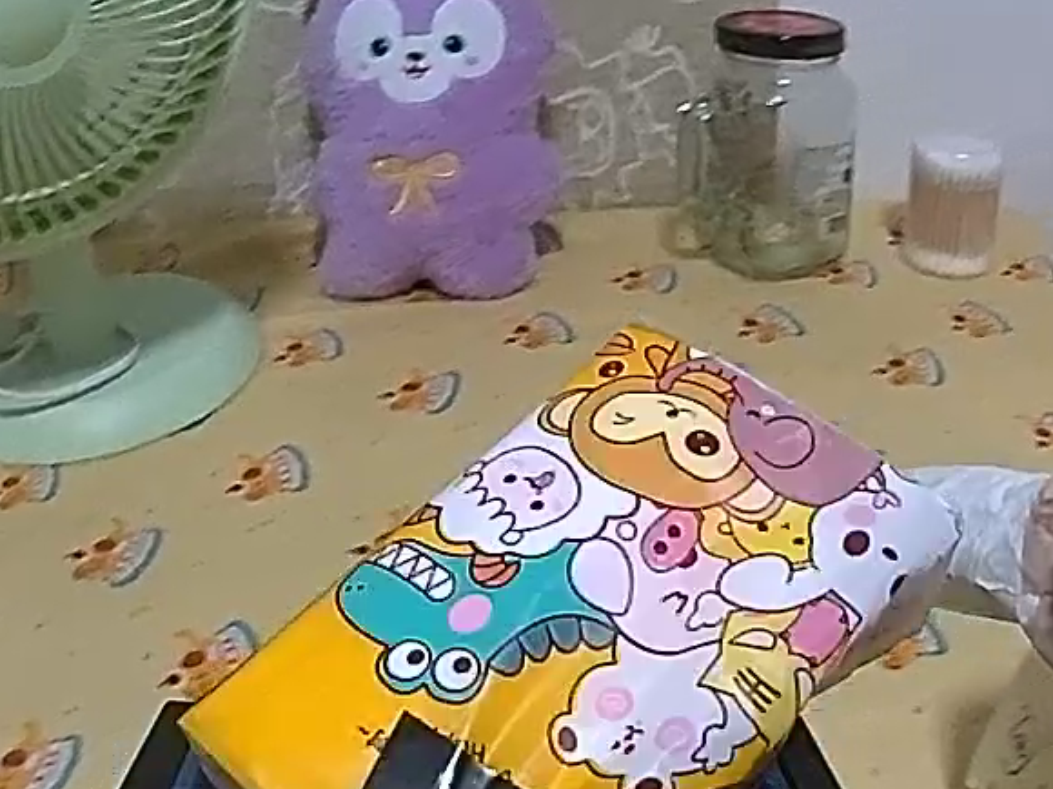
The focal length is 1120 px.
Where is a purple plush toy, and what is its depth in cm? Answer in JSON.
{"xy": [425, 37], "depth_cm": 57.2}
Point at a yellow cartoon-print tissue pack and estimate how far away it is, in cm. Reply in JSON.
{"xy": [496, 740], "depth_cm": 10.4}
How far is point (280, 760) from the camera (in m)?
0.105
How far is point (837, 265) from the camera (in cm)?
62.5
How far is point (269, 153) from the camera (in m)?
0.685
